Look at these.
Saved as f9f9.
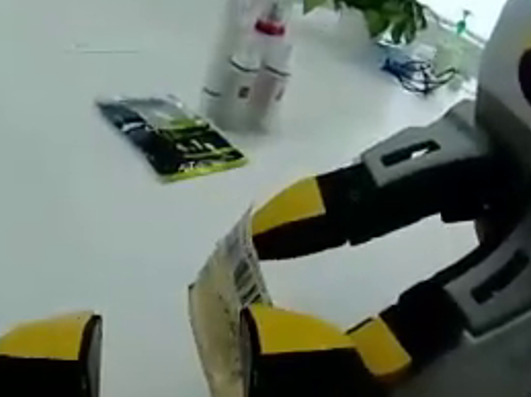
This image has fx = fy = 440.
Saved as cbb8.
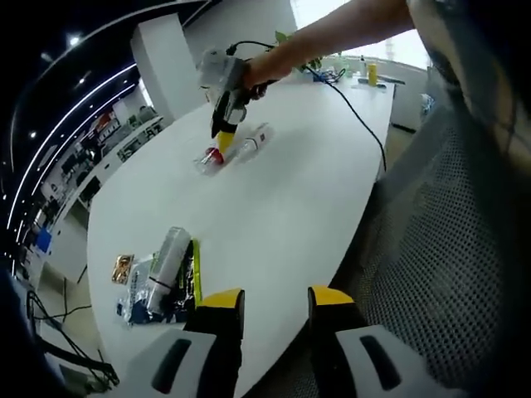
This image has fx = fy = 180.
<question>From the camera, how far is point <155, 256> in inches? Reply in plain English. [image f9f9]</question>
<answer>The estimated depth of point <155, 256> from the camera is 12.0 inches.</answer>
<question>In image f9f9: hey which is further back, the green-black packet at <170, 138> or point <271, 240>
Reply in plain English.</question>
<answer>Of the green-black packet at <170, 138> and point <271, 240>, the more distant from the viewpoint is the green-black packet at <170, 138>.</answer>
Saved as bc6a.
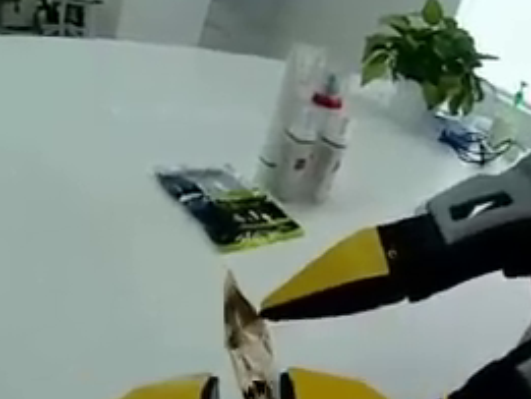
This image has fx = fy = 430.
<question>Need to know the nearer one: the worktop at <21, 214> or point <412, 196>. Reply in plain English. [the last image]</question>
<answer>Between the worktop at <21, 214> and point <412, 196>, the lens is nearest to the worktop at <21, 214>.</answer>
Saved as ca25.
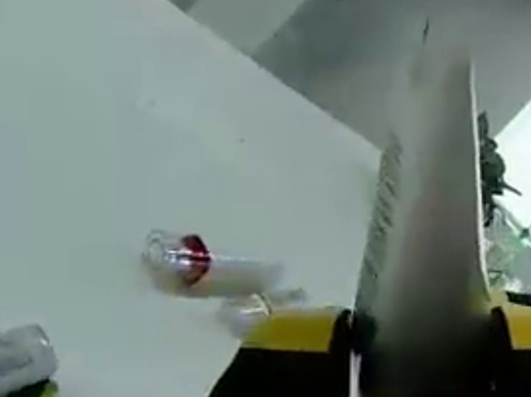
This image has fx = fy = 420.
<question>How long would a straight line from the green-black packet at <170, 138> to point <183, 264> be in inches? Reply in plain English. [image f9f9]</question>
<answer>Going straight from the green-black packet at <170, 138> to point <183, 264> covers 7.0 inches.</answer>
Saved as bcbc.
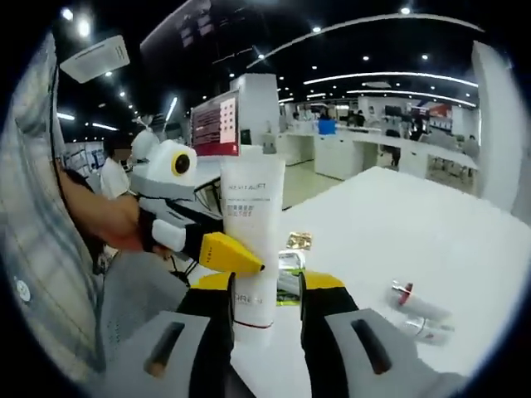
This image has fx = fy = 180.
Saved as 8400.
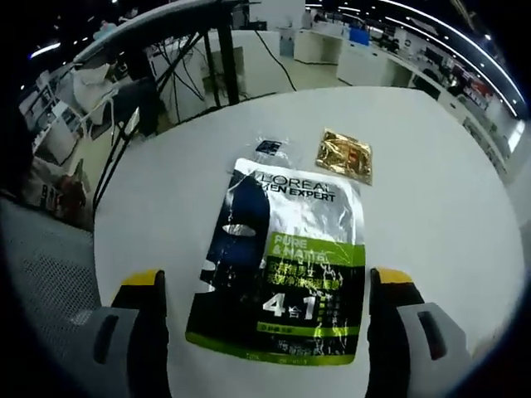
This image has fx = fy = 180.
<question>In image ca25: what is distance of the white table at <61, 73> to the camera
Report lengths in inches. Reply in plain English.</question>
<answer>From the lens, the white table at <61, 73> is about 18.0 inches away.</answer>
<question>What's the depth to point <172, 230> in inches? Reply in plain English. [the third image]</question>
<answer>The depth of point <172, 230> is 15.6 inches.</answer>
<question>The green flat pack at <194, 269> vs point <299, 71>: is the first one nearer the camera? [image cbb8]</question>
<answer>Yep.</answer>
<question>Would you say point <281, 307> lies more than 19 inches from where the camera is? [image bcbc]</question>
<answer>Nope.</answer>
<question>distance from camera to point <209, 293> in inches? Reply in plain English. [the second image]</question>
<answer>The distance between the lens and point <209, 293> is 7.0 inches.</answer>
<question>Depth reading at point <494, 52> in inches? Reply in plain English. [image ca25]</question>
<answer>The camera sees point <494, 52> at a depth of 98.5 inches.</answer>
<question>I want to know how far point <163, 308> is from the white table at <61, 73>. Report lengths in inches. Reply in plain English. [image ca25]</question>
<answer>The segment joining point <163, 308> and the white table at <61, 73> has a length of 11.9 inches.</answer>
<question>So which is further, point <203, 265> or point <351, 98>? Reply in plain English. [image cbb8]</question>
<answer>Of point <203, 265> and point <351, 98>, the one sitting further away is point <351, 98>.</answer>
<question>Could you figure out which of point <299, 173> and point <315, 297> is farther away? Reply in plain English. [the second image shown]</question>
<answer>Given point <299, 173> and point <315, 297>, the farther one from the lens is point <299, 173>.</answer>
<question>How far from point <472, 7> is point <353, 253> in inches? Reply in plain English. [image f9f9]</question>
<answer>The estimated distance from point <472, 7> to point <353, 253> is 88.8 inches.</answer>
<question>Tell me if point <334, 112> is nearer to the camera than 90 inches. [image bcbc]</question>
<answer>Nope.</answer>
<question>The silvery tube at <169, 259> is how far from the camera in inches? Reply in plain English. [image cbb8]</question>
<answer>Seen from the camera, the silvery tube at <169, 259> lies at a depth of 7.4 inches.</answer>
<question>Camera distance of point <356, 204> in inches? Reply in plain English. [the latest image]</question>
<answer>From where the picture was taken, point <356, 204> is about 5.6 inches away.</answer>
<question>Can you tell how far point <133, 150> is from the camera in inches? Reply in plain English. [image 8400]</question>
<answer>Point <133, 150> appears at a camera distance of 7.3 inches.</answer>
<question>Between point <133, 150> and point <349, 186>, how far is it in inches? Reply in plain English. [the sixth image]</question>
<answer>Measured in 3D, the distance from point <349, 186> to point <133, 150> is 10.5 inches.</answer>
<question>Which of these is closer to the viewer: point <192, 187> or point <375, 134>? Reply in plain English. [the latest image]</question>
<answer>Weighing point <192, 187> against point <375, 134> for camera distance, the nearer is point <192, 187>.</answer>
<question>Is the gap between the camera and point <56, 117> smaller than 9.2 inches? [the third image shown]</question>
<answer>Nope.</answer>
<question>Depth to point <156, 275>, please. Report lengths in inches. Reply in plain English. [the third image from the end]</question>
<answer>By my estimate, point <156, 275> is 14.6 inches from the camera.</answer>
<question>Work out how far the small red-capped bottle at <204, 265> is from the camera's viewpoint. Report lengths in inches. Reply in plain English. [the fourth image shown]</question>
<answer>The small red-capped bottle at <204, 265> is at a depth of 15.0 inches.</answer>
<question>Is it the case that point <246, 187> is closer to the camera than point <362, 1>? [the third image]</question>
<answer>Yep.</answer>
